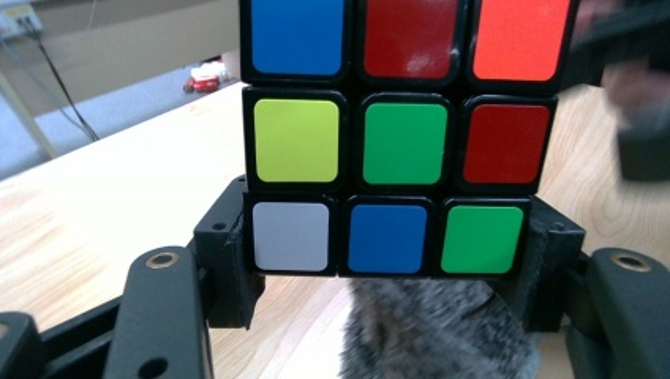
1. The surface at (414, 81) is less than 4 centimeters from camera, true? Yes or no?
no
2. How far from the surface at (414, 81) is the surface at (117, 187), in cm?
34.2 centimeters
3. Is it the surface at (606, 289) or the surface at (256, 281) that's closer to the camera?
the surface at (606, 289)
